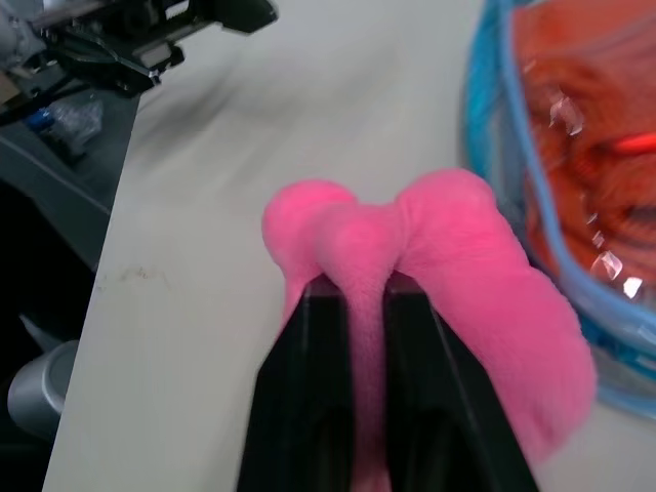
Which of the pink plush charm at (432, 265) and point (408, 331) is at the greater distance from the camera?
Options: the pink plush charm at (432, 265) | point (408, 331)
the pink plush charm at (432, 265)
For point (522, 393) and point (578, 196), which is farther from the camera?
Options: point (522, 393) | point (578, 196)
point (578, 196)
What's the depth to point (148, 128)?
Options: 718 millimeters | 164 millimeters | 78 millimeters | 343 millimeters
343 millimeters
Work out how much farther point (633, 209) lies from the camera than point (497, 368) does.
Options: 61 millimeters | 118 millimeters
61 millimeters
